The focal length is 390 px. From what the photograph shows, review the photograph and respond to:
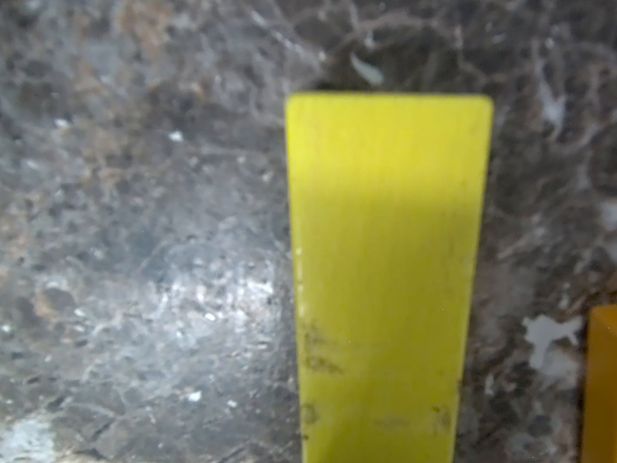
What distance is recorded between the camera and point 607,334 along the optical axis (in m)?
0.062

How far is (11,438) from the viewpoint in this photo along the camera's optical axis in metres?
0.103

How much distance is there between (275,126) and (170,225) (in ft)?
0.089

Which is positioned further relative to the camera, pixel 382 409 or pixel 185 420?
pixel 185 420

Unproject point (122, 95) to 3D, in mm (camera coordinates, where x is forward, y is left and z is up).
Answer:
(76, 31, 21)

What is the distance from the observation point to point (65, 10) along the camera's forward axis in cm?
7.4

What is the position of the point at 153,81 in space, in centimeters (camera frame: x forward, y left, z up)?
(7.4, 2.5, 2.3)

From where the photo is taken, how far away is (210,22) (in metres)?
0.070

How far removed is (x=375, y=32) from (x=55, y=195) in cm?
6.5

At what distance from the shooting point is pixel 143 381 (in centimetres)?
9.2

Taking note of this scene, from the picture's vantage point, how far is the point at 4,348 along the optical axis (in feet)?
0.315

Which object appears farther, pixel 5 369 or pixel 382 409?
pixel 5 369

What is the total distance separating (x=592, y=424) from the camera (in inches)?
2.74

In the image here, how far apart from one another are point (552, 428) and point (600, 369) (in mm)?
20

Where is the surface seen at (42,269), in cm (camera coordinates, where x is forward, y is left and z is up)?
(8.8, 5.3, -0.8)

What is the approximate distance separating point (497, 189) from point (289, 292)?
4.3 centimetres

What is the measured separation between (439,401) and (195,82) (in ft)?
0.216

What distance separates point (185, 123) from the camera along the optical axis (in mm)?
75

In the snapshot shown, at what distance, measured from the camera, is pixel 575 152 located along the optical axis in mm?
63

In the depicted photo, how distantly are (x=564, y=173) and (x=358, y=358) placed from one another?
47 millimetres

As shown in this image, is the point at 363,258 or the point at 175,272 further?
the point at 175,272
